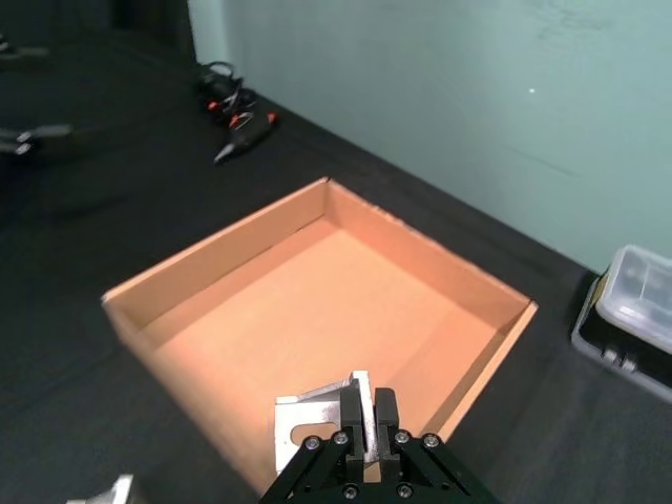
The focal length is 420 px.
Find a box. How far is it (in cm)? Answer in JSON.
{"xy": [318, 288], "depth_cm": 32.2}
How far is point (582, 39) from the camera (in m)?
0.522
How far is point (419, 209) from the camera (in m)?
0.417
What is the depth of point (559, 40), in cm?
54.1
